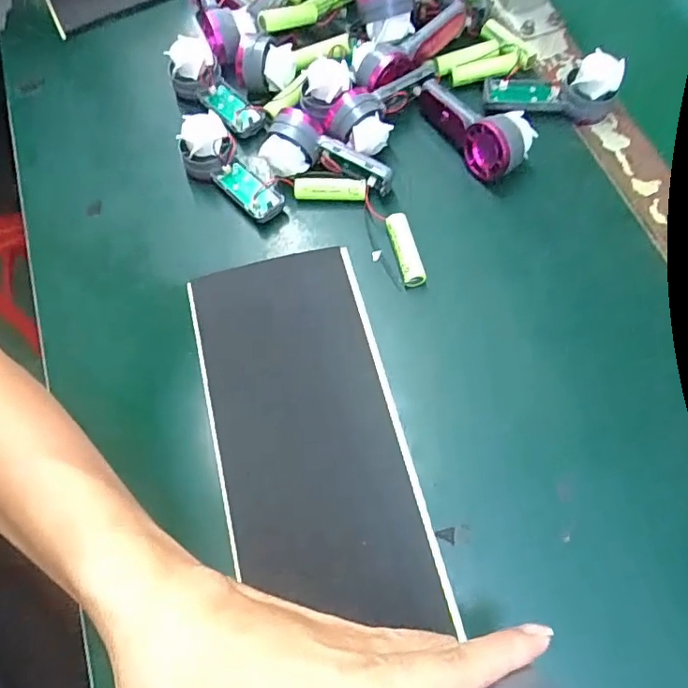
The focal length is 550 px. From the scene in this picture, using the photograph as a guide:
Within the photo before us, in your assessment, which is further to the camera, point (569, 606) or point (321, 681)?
point (569, 606)

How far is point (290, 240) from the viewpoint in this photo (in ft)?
1.241

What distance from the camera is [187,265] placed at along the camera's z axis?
0.376 metres

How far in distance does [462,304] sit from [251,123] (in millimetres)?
206

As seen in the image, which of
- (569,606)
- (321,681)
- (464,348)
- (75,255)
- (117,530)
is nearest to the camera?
(321,681)

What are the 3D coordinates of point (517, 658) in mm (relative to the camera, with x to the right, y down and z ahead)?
(66, 120, 211)

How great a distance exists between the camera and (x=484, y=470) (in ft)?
1.029

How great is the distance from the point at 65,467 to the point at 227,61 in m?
0.331

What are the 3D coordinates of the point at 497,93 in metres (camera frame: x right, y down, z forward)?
(0.112, -0.183, 0.402)

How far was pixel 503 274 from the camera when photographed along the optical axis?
0.368 metres

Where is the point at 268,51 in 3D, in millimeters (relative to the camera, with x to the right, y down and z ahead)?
(-55, -215, 403)

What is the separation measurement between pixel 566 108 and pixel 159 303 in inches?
12.60

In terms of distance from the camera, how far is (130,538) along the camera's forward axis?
0.753 ft

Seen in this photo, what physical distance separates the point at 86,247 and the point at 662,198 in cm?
40.2

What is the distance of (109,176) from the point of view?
42.0 centimetres

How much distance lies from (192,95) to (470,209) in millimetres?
232

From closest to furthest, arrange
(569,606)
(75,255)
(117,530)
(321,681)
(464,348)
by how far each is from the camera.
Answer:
(321,681) < (117,530) < (569,606) < (464,348) < (75,255)

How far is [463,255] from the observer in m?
0.376

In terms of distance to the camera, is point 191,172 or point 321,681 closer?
point 321,681

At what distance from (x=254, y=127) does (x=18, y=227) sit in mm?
554

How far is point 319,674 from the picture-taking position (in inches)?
7.54

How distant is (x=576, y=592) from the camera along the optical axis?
28.4 cm

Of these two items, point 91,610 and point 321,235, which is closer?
point 91,610
